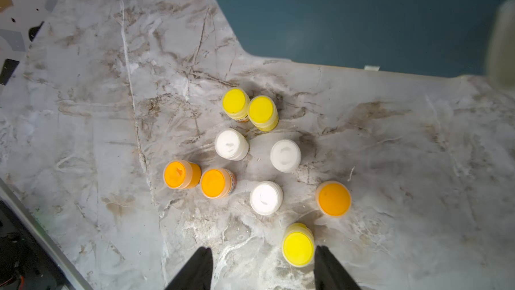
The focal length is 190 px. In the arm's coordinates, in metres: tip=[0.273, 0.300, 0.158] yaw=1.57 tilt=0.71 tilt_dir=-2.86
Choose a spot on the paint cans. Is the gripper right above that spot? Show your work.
Paint cans: at (266, 197)
Going straight down, the gripper lands at: (291, 218)
Offset right in the picture ≈ -0.024 m
Offset up in the picture ≈ 0.023 m
Picture right, in the arm's axes = (cos(yaw), sin(yaw)) = (cos(1.57), sin(1.57)) = (0.001, 1.000)
Picture up, in the arm's axes = (-sin(yaw), cos(yaw)) = (-1.000, 0.001)
Move = offset right · picture right + offset up · picture up = -0.024 · (0.001, 1.000) + 0.023 · (-1.000, 0.001) = (-0.023, -0.024) m
Target = tip + move = (0.273, 0.300) + (-0.023, -0.024) = (0.250, 0.276) m
Distance to move = √((-0.023)² + (-0.024)²) = 0.033 m
Lined up (within 0.02 m)? 0.033 ≥ 0.02, so no
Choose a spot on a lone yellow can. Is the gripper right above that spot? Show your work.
Lone yellow can: at (298, 245)
Going straight down, the gripper lands at: (291, 218)
Offset right in the picture ≈ 0.009 m
Offset up in the picture ≈ -0.019 m
Picture right, in the arm's axes = (cos(yaw), sin(yaw)) = (cos(1.57), sin(1.57)) = (0.001, 1.000)
Picture up, in the arm's axes = (-sin(yaw), cos(yaw)) = (-1.000, 0.001)
Move = offset right · picture right + offset up · picture up = 0.009 · (0.001, 1.000) + (-0.019) · (-1.000, 0.001) = (0.019, 0.009) m
Target = tip + move = (0.273, 0.300) + (0.019, 0.009) = (0.292, 0.309) m
Distance to move = √(0.019² + 0.009²) = 0.021 m
Lined up (within 0.02 m)? 0.021 ≥ 0.02, so no
